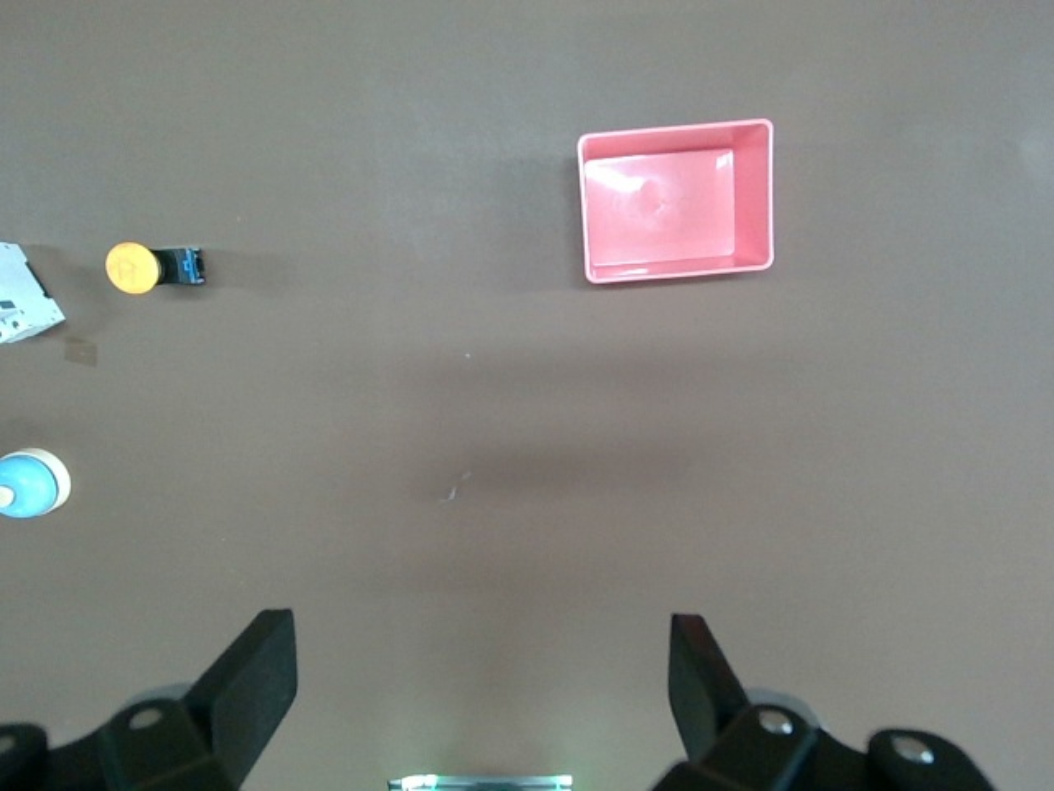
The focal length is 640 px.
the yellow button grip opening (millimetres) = 39
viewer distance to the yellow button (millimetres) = 484
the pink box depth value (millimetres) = 543
